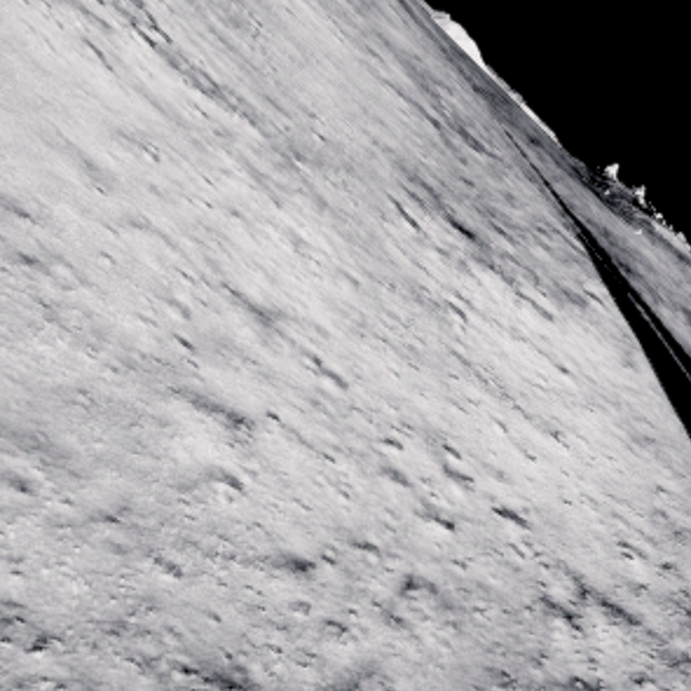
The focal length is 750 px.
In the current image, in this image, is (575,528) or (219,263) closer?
(219,263)

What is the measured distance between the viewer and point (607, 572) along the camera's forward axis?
63.2 feet

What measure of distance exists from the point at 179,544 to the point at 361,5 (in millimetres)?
28617

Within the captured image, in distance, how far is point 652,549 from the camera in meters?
21.8

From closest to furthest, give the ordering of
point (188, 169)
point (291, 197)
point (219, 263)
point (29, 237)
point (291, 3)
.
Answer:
1. point (29, 237)
2. point (219, 263)
3. point (188, 169)
4. point (291, 197)
5. point (291, 3)

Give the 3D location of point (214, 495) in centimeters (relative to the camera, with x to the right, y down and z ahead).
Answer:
(-205, 243, 1196)

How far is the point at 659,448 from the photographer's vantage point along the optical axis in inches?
1082

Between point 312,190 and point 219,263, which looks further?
point 312,190

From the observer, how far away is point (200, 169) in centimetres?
1710

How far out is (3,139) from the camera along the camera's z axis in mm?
13237

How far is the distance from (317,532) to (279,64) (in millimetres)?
14991

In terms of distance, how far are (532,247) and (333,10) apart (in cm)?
1149

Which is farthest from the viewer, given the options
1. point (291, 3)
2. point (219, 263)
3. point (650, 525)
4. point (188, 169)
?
point (291, 3)

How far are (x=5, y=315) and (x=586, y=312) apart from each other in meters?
25.7

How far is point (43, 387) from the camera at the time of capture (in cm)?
1095

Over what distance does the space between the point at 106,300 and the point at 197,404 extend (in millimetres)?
2149

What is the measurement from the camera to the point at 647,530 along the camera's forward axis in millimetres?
22380

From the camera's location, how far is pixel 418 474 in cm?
1633

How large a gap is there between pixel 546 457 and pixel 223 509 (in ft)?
39.5

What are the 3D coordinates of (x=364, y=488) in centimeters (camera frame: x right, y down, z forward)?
(41, 288, 1470)

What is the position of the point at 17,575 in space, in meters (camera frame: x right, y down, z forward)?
(-3.81, 2.73, 8.88)

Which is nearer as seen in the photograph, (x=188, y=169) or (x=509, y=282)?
(x=188, y=169)

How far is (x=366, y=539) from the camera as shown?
13.8m
